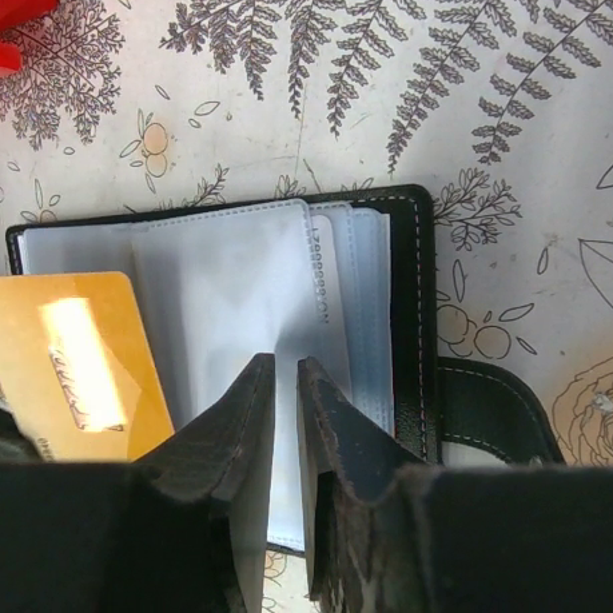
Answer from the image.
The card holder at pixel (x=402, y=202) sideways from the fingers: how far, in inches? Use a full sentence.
Lining my fingers up with the card holder at pixel (x=402, y=202) takes a sideways move of 1.1 in to the right.
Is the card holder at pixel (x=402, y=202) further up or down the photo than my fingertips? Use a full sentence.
The card holder at pixel (x=402, y=202) is further up in the photo.
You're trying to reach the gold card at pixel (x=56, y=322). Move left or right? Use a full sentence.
To reach the gold card at pixel (x=56, y=322), the hand has to go left.
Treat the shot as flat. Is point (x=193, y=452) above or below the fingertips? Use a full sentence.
In the shot, point (x=193, y=452) is below the fingertips.
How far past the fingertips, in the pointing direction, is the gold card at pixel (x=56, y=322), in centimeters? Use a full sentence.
To be level with the gold card at pixel (x=56, y=322), the gripper must still advance 1.3 cm.
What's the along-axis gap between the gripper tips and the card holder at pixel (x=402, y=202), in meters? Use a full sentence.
Counting only the direction the gripper points, the card holder at pixel (x=402, y=202) is ahead of the jaw tips by 0.023 m.
